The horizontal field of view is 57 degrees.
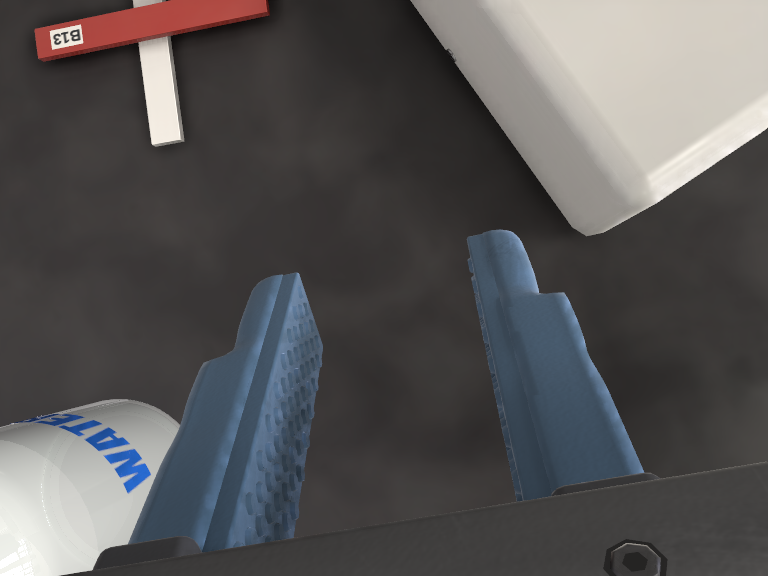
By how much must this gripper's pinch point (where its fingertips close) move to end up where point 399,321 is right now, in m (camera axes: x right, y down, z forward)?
(0.005, 0.012, 0.131)

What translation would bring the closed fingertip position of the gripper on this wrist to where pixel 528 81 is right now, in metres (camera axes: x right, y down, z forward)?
(0.037, -0.056, 0.037)

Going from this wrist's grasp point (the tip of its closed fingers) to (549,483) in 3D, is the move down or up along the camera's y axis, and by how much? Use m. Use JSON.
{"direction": "down", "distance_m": 0.022}

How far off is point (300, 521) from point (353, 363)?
2.65 inches

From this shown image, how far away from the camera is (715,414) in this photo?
268 mm

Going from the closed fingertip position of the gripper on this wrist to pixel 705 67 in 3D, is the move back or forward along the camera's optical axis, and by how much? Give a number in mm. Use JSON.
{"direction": "forward", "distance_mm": 22}

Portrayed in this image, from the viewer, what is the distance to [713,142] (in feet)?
0.577

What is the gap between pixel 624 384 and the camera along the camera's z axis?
272 millimetres

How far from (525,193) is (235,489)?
209 millimetres

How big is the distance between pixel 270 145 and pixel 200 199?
0.121ft

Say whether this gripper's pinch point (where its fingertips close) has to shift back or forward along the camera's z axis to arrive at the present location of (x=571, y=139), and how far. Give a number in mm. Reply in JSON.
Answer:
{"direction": "forward", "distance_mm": 34}

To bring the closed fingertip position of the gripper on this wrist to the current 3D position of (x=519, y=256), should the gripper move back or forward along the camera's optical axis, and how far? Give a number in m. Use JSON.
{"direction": "back", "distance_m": 0.020}

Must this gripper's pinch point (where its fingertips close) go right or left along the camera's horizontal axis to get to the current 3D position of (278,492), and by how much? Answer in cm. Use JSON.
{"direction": "left", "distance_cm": 1.8}

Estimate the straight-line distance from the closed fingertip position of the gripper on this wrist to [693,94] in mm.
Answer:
92

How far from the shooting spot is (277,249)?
291 mm

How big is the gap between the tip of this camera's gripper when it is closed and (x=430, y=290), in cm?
13.1

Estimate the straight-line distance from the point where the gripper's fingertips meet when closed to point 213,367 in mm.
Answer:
45

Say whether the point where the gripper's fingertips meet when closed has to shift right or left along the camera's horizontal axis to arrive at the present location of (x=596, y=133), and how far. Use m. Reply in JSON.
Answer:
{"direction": "right", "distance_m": 0.052}

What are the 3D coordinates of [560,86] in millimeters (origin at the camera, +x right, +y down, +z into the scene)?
(45, -51, 181)

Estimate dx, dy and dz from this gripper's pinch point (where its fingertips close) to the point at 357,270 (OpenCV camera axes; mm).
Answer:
(-12, -8, 133)
